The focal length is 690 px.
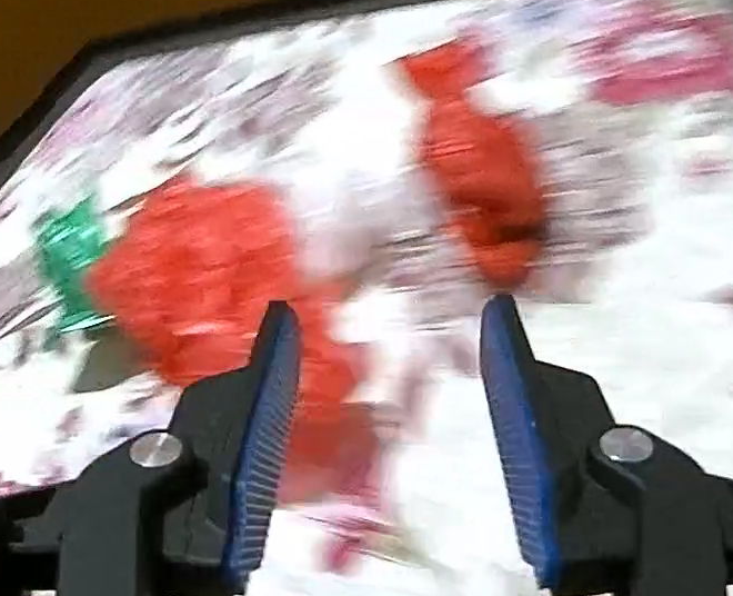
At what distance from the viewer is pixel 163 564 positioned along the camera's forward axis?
7.2 centimetres

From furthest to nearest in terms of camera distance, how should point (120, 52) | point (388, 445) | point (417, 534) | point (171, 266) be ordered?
point (120, 52)
point (171, 266)
point (388, 445)
point (417, 534)

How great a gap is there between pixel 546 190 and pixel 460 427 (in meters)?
0.113

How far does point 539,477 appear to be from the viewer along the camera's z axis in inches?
3.20

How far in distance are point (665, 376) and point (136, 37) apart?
7.173 feet

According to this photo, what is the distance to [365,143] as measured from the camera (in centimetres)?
39.9

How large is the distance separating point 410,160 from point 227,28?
174.7 cm

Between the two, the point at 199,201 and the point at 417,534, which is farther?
the point at 199,201

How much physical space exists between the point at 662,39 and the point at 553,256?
0.607ft

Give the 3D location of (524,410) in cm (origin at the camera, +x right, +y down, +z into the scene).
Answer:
(2.2, 1.6, 9.3)

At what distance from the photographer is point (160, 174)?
45.3 centimetres

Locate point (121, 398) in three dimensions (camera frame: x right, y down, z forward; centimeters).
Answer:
(-11.9, 5.3, 32.0)

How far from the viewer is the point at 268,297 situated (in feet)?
0.961

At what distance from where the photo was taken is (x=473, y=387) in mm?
265

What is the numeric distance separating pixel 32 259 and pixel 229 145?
0.160 meters

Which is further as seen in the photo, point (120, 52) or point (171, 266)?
point (120, 52)

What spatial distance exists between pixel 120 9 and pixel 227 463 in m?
2.195

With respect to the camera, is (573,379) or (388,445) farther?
(388,445)

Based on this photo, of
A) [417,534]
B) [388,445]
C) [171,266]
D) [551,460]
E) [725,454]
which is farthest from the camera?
[171,266]

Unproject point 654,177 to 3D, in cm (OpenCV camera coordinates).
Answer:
(13.8, -5.3, 30.3)

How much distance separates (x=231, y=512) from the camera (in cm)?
7.9

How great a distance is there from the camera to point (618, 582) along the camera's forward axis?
0.071m

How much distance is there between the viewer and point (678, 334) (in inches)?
9.65
